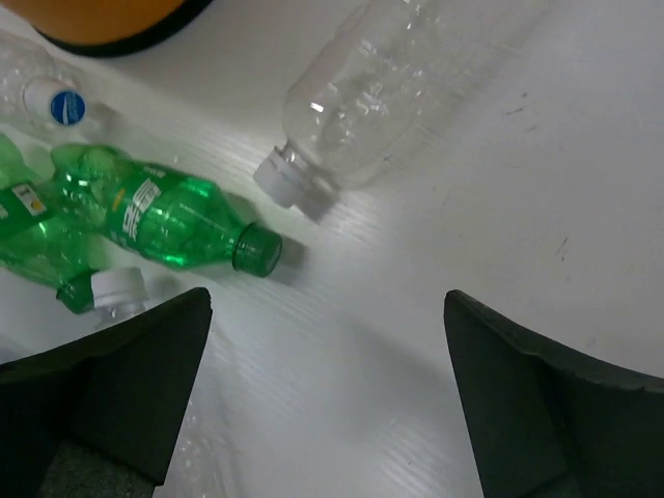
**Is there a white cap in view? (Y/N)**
Y

